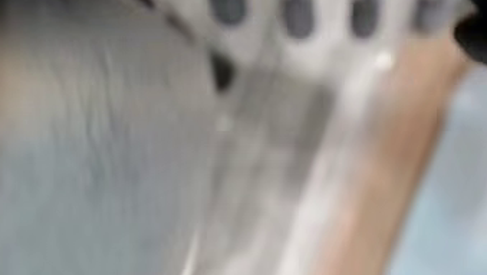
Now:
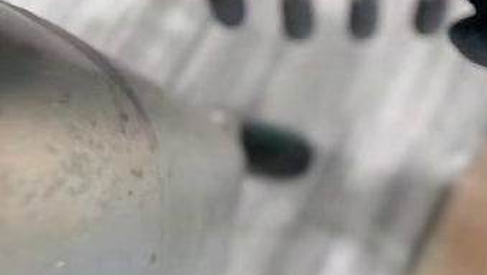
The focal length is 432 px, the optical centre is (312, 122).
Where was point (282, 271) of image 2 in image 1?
[220, 184]
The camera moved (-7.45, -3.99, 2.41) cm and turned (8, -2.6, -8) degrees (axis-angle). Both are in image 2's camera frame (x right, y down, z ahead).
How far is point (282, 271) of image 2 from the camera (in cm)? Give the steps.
Match in image 1: (220, 184)
Lens distortion: small
With the camera's turn undone = (220, 184) rotated by (-8, 2.6, 8) degrees = (226, 234)
Parallax in x = 226 - 282 = -56 px
Pixels from centre = 226 - 312 = -86 px
Depth = (focal length · move right - pixels from centre · move ahead) / parallax = (432 · (-7.45) - (-86) · 2.41) / (-56) = (-3218.4 - (-207.26)) / (-56) = -3011.14 / (-56) = 53.8 cm
